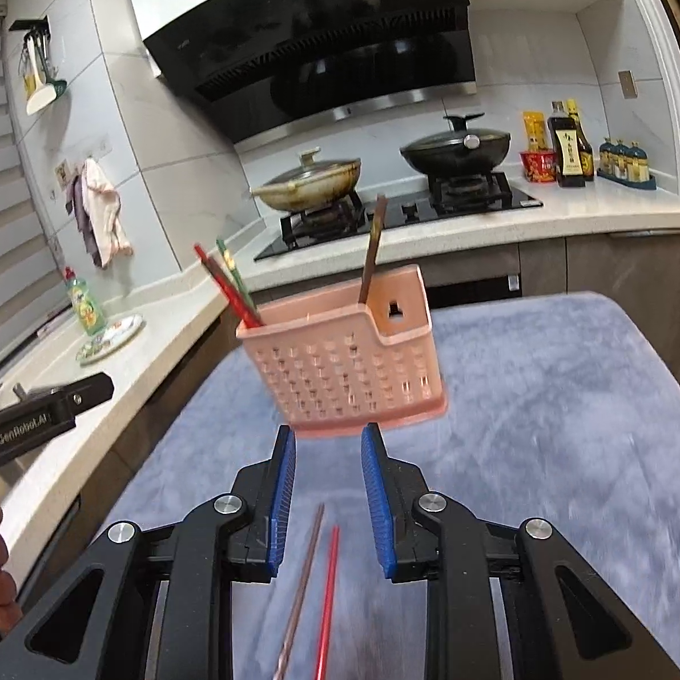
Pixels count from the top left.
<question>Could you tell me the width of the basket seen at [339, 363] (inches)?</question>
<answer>My estimate is 7 inches.</answer>
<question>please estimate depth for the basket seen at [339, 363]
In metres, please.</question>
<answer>The basket seen at [339, 363] sits about 0.34 metres away.</answer>
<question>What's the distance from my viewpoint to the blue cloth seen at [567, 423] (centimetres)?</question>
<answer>Estimated at 28 centimetres.</answer>
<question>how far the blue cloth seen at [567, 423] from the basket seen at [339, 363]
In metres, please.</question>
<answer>approx 0.24 metres</answer>
